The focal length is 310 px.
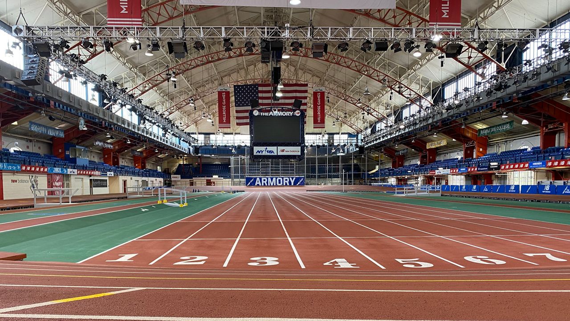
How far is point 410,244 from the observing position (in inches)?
306

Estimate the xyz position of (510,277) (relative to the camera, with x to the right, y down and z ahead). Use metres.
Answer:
(2.92, 1.51, 4.00)

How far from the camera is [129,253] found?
268 inches

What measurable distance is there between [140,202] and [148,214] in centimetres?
725

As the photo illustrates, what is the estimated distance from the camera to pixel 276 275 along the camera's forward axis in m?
4.35

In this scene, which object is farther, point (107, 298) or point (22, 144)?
point (22, 144)

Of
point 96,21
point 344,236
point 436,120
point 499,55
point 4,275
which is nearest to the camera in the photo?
point 4,275

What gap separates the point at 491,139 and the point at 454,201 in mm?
18053

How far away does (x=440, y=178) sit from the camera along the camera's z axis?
1742 inches

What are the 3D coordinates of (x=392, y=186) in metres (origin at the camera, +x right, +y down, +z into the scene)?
(17.62, 4.25, 50.22)

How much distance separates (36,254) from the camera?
6555 millimetres

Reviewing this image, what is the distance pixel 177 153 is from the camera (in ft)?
188

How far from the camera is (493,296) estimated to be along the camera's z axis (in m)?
2.89

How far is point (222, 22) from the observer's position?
29875 millimetres

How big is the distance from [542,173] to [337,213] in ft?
79.0

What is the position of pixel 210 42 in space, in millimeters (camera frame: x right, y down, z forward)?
(-8064, -12810, 33469)

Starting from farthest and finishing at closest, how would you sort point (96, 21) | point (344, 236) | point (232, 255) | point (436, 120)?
1. point (436, 120)
2. point (96, 21)
3. point (344, 236)
4. point (232, 255)

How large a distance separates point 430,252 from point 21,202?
24.1 meters

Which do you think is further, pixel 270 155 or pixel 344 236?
pixel 270 155

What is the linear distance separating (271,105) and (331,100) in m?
23.6

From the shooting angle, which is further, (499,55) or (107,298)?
(499,55)

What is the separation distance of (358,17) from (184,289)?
2835 centimetres

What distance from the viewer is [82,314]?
2381mm
